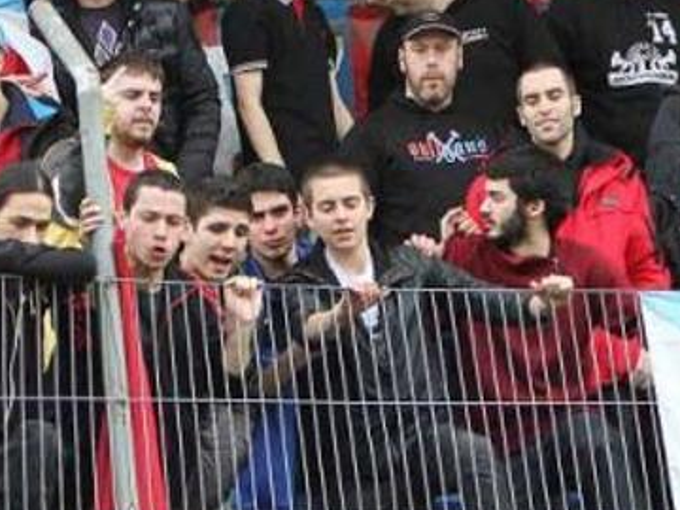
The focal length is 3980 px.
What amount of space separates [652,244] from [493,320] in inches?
65.7

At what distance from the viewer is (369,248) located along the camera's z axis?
1464cm

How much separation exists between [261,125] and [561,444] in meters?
3.45

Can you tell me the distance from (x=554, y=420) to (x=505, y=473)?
269mm

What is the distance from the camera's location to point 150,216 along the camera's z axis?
13.3 m

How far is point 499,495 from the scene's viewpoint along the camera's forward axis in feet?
42.5

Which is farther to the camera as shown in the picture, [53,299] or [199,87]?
[199,87]

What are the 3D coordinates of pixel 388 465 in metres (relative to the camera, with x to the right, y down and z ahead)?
(0.16, 0.68, 12.90)

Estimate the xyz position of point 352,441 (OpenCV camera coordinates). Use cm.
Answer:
(4, 60, 1288)

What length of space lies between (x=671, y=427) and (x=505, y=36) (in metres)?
3.70

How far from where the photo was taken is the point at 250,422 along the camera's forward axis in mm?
12705

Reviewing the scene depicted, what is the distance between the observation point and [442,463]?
1293 cm

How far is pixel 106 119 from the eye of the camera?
14.5 m

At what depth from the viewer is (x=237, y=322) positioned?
501 inches

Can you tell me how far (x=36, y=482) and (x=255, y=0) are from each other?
452 centimetres

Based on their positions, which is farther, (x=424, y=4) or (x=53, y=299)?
(x=424, y=4)

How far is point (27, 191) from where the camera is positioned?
1304cm

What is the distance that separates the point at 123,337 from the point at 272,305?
59 cm

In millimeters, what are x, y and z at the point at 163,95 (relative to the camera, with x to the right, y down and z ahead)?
(-693, -626, 15620)

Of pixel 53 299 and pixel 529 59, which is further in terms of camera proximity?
pixel 529 59

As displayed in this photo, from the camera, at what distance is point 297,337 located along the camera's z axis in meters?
12.9
